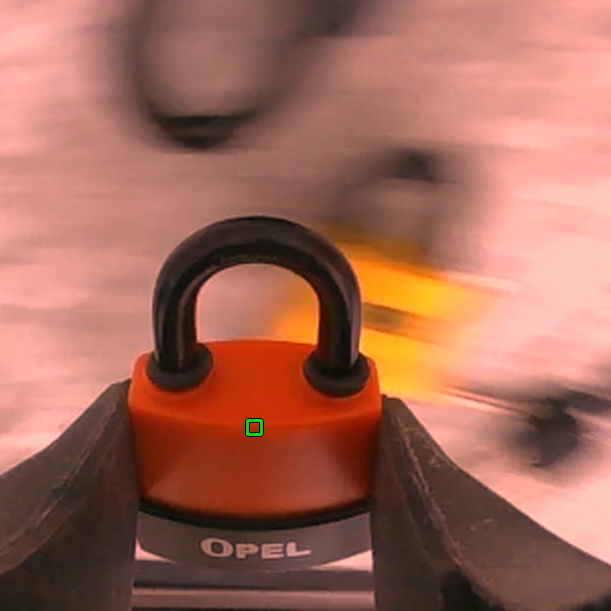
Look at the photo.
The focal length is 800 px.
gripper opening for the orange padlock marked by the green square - 0.042 meters
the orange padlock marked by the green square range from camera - 0.128 meters
